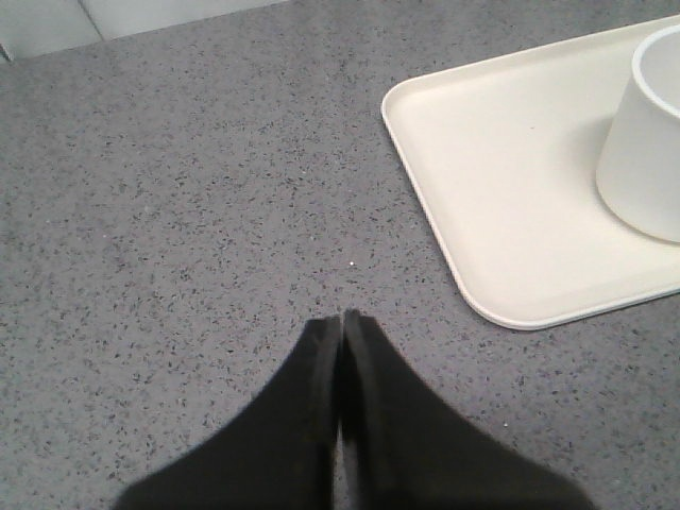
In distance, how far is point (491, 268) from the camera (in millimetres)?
305

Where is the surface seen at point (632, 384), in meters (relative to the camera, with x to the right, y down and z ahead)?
(0.143, 0.075, 0.258)

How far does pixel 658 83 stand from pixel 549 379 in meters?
0.181

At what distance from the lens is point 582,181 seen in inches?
13.28

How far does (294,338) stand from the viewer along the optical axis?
11.54 inches

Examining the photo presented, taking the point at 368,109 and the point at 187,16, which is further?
the point at 187,16

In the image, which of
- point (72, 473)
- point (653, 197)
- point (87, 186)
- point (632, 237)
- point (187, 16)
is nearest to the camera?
point (72, 473)

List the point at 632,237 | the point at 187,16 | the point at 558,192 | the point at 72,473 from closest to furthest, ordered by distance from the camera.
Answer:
the point at 72,473
the point at 632,237
the point at 558,192
the point at 187,16

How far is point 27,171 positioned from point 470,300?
0.346 meters

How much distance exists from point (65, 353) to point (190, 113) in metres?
0.213

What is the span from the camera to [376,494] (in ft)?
0.201

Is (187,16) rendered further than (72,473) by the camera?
Yes

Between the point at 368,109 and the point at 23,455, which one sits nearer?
the point at 23,455

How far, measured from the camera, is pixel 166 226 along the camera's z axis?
355mm

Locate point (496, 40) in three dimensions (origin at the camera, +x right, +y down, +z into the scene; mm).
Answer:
(132, -161, 444)

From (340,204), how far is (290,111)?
0.110 metres

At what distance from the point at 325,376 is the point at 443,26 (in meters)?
0.442

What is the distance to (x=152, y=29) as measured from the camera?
52.0 centimetres

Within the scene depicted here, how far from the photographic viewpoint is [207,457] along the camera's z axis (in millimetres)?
64

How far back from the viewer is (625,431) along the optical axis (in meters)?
0.245

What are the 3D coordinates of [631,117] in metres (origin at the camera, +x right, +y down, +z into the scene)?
(0.149, -0.058, 0.269)

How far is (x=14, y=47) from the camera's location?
1.639 ft

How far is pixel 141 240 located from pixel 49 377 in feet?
0.324
